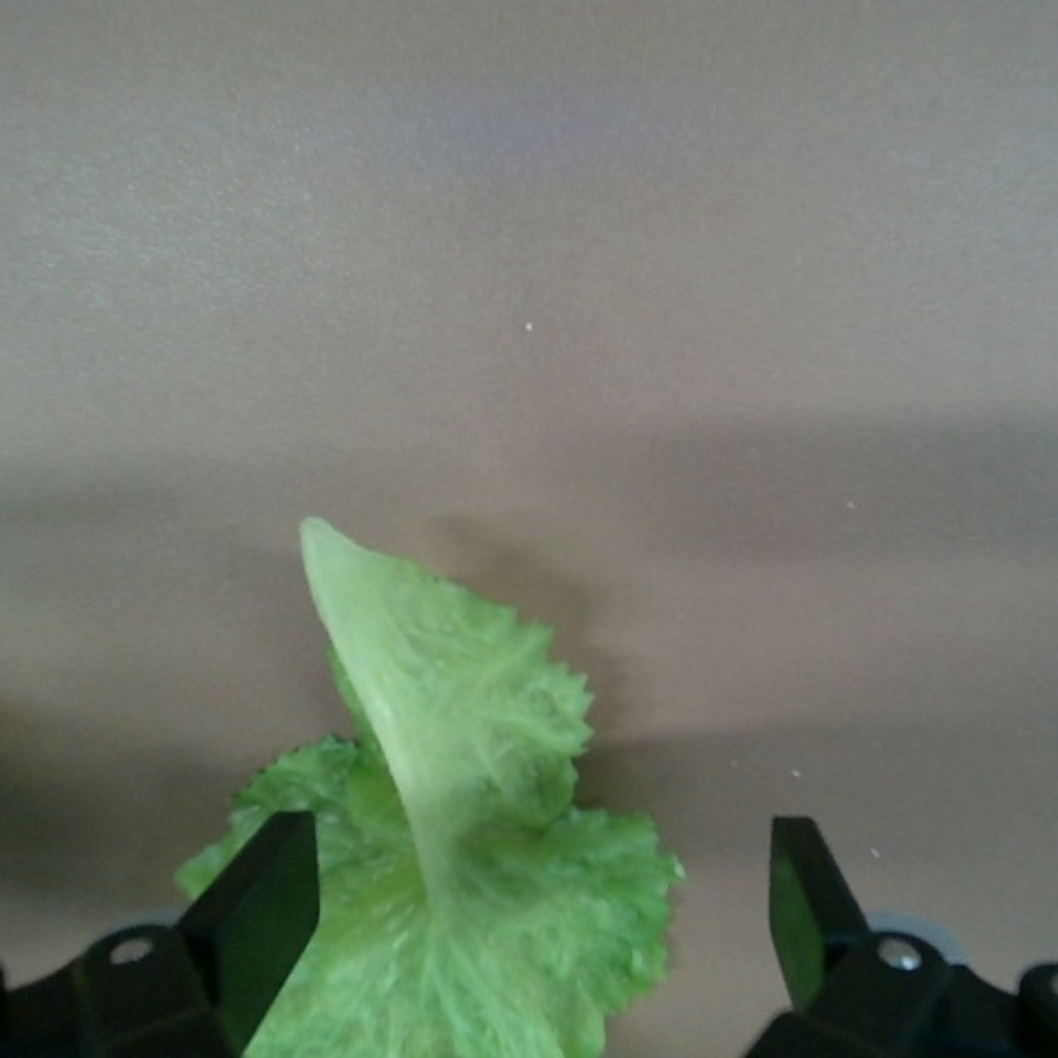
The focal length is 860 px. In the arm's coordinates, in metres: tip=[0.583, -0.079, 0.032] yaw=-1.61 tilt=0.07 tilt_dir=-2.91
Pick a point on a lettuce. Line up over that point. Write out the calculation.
Lettuce: pixel (448, 750)
Going straight down, the gripper lands at: (554, 798)
Gap right in the picture ~ -0.019 m
Gap up in the picture ~ 0.018 m
Picture right, in the arm's axes = (cos(yaw), sin(yaw)) = (cos(-1.61), sin(-1.61)) = (-0.039, -0.999)
Picture up, in the arm's axes = (-sin(yaw), cos(yaw)) = (0.999, -0.039)
Move = gap right * picture right + gap up * picture up = -0.019 * (-0.039, -0.999) + 0.018 * (0.999, -0.039) = (0.019, 0.018) m
Goal = tip + move = (0.583, -0.079) + (0.019, 0.018) = (0.602, -0.061) m
Length of the move = sqrt(0.019**2 + 0.018**2) = 0.026 m
Lined up before the move (within 0.02 m)? 0.026 >= 0.02, so no
